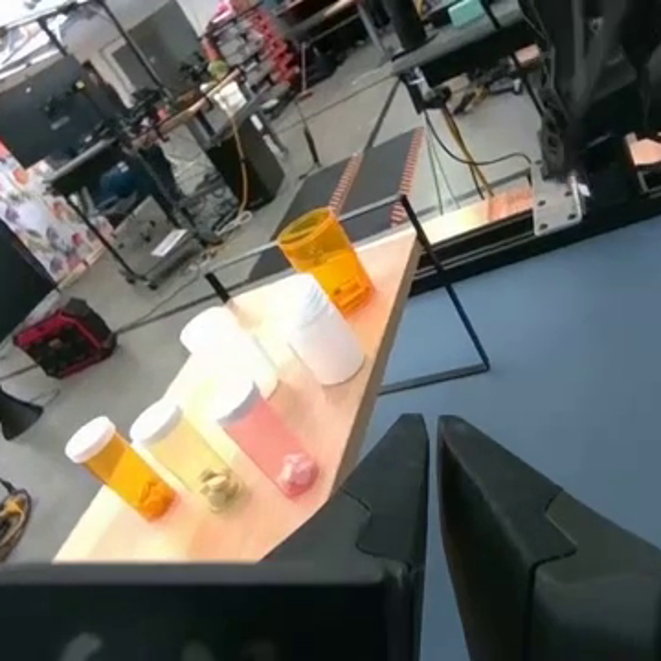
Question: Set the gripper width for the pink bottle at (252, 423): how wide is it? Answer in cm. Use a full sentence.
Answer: The width across the pink bottle at (252, 423) works out to 2.2 cm.

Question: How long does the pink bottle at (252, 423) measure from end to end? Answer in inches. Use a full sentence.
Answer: The true length of the pink bottle at (252, 423), not its pixel size, is 2.7 in.

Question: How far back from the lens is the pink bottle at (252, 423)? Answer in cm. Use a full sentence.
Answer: The distance from the camera to the pink bottle at (252, 423) is 27.1 cm.

